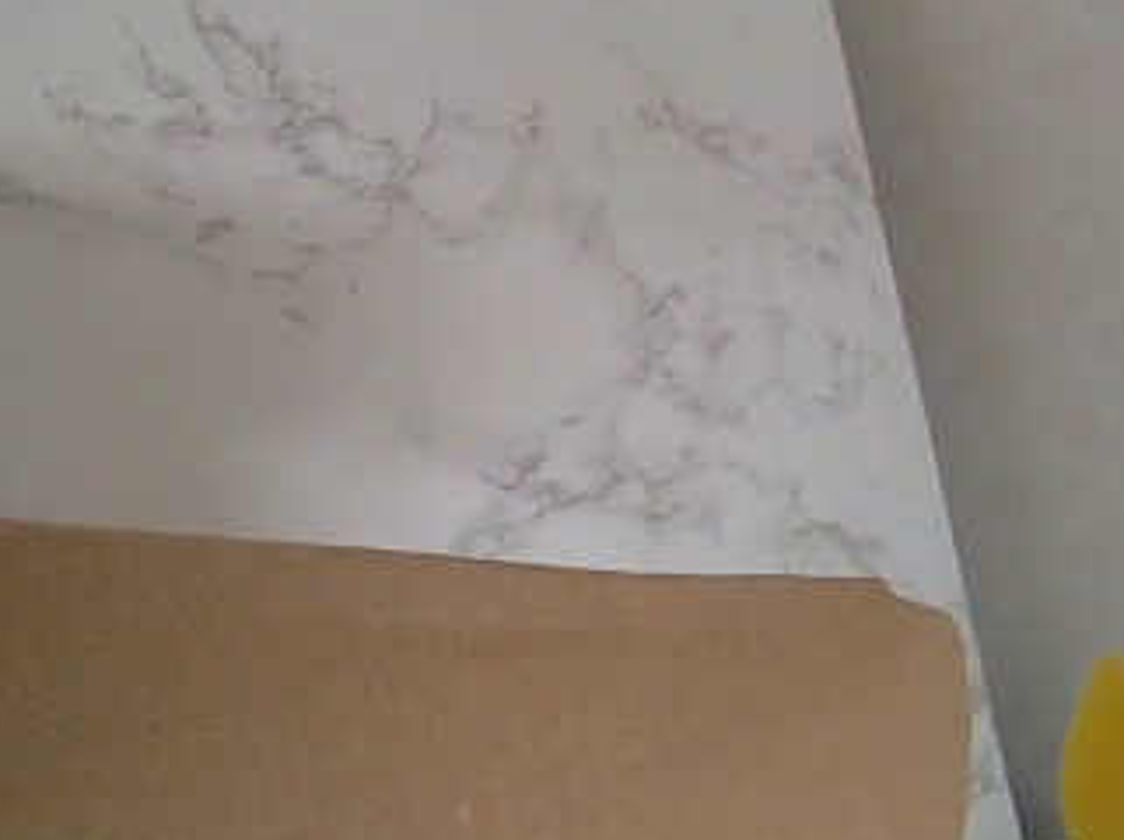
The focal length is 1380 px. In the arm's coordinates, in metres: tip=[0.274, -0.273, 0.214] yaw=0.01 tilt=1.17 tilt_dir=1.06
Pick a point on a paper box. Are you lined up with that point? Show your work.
Paper box: pixel (264, 754)
Going straight down, the gripper lands at: (159, 743)
Error right in the image ≈ 0.011 m
Error up in the image ≈ 0.000 m
Image right, in the arm's axes = (cos(yaw), sin(yaw)) = (cos(0.01), sin(0.01)) = (1.000, 0.010)
Image up, in the arm's axes = (-sin(yaw), cos(yaw)) = (-0.010, 1.000)
Move = error right * image right + error up * image up = 0.011 * (1.000, 0.010) + 0.000 * (-0.010, 1.000) = (0.011, 0.000) m
Goal = tip + move = (0.274, -0.273) + (0.011, 0.000) = (0.285, -0.273) m
Distance to move = sqrt(0.011^2 + 0.000^2) = 0.011 m
Lined up (within 0.02 m)? 0.011 < 0.02, so yes
